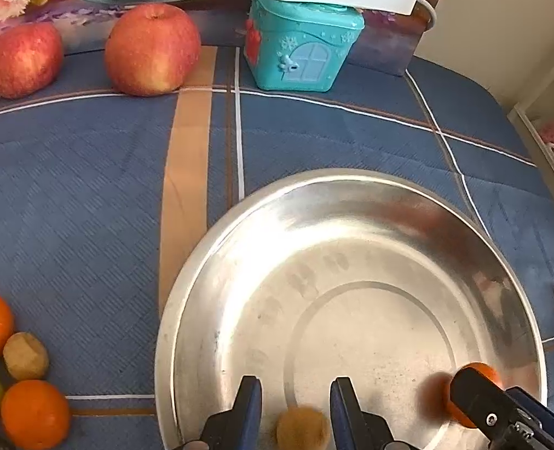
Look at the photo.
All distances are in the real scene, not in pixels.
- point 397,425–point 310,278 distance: 95 millimeters
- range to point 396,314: 183 millimeters
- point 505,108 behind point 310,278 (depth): 260 millimeters
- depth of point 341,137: 247 millimeters
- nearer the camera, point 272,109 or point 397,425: point 397,425
